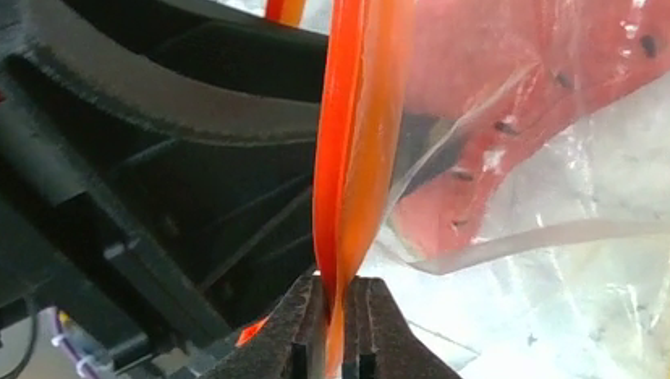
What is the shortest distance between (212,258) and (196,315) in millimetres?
14

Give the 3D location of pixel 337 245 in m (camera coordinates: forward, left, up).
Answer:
(0.143, -0.001, -0.011)

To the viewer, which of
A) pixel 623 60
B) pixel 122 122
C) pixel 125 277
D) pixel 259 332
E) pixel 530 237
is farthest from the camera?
pixel 530 237

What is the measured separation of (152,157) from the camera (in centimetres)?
14.5

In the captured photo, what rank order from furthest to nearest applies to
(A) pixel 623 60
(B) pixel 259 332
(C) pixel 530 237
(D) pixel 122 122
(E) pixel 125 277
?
(C) pixel 530 237 → (A) pixel 623 60 → (E) pixel 125 277 → (D) pixel 122 122 → (B) pixel 259 332

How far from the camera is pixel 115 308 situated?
15.7 cm

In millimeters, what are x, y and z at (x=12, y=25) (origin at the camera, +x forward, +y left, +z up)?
(111, 50, 25)

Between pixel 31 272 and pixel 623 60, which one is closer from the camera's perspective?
pixel 31 272

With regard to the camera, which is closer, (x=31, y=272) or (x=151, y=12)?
(x=31, y=272)

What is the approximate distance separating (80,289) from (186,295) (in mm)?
23

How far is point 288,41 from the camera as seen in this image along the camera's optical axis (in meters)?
0.192

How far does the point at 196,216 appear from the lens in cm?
16.2

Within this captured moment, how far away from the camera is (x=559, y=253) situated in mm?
235

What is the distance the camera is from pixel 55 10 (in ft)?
0.404

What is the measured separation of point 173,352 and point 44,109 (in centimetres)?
7.5

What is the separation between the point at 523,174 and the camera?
0.228m

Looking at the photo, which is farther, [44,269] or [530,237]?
[530,237]

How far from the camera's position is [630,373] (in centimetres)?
23.3

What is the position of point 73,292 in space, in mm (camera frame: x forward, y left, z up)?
(151, 55, -22)

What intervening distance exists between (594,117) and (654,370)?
8.8 centimetres

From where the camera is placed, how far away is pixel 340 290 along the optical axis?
143 millimetres

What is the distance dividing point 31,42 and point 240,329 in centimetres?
9.4

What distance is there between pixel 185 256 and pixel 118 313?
1.9 centimetres
